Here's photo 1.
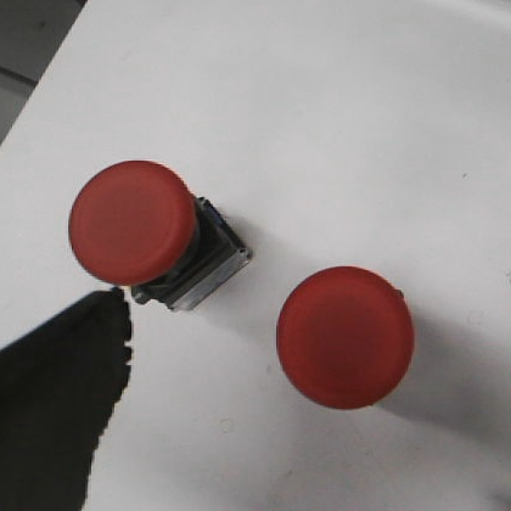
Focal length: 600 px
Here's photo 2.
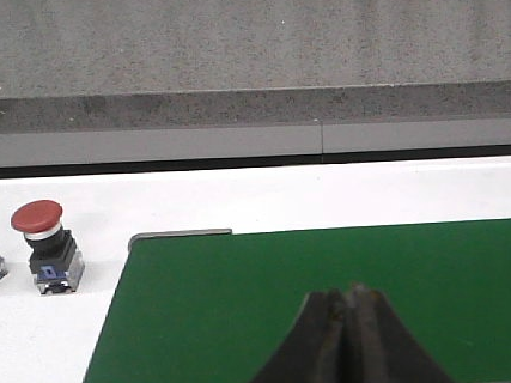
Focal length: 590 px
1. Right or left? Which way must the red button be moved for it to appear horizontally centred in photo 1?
Left.
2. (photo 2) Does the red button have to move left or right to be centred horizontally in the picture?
Right.
